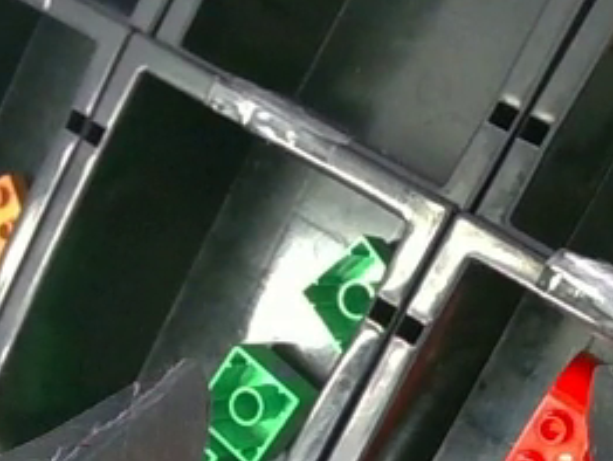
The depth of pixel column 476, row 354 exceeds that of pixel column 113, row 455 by 18.5cm.
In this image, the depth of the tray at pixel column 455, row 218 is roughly 24.4cm.
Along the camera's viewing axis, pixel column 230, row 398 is 33.4cm out.
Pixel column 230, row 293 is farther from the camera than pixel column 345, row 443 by 10.9cm.
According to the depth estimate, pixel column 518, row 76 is 24.7cm from the camera.
